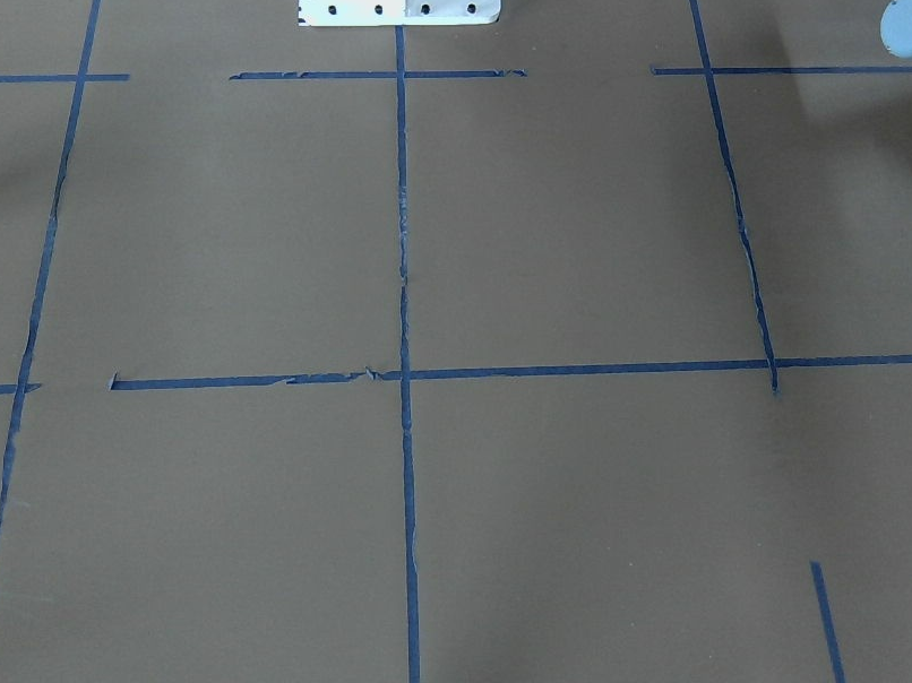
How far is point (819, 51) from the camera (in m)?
1.047
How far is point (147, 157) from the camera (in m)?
0.928
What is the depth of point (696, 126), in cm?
98.4
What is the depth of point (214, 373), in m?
0.828
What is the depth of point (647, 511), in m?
0.788
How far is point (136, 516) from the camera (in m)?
0.762
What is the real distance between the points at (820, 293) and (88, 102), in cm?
89.6
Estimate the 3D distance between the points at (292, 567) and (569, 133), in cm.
58.6
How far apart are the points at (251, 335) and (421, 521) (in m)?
0.268
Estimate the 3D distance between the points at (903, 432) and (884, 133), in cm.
38.7
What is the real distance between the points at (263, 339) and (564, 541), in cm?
37.6
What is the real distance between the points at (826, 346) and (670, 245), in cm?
20.2
